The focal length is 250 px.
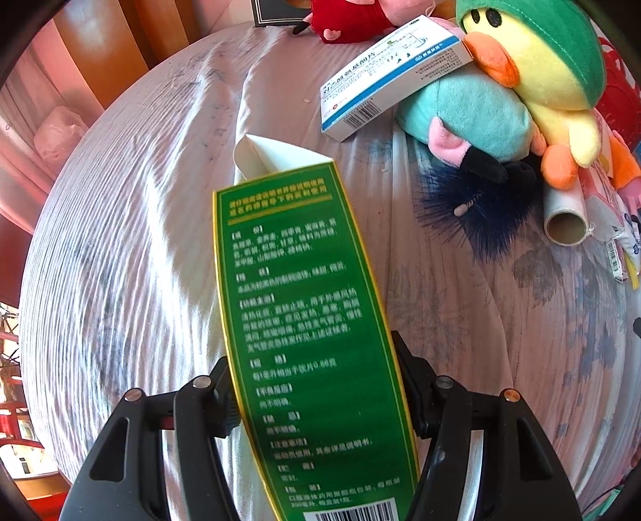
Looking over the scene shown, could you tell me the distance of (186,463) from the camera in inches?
1.53
